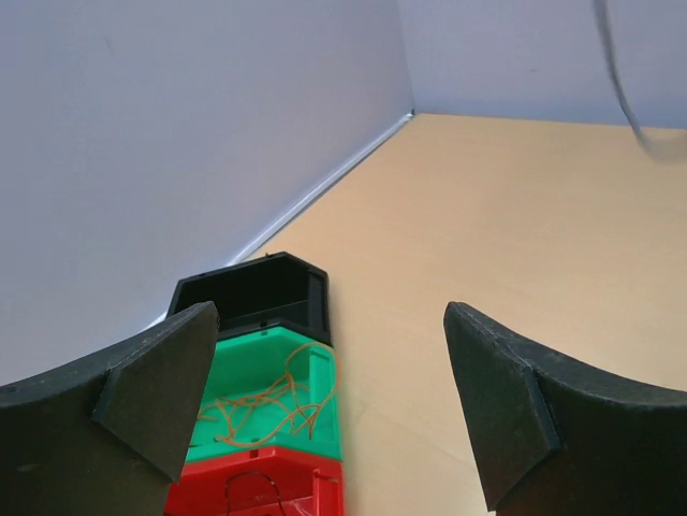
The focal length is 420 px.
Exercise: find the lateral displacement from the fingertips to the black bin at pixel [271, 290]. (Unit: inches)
3.4 in to the left or so.
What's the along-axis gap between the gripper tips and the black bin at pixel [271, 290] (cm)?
Around 22.1 cm forward.
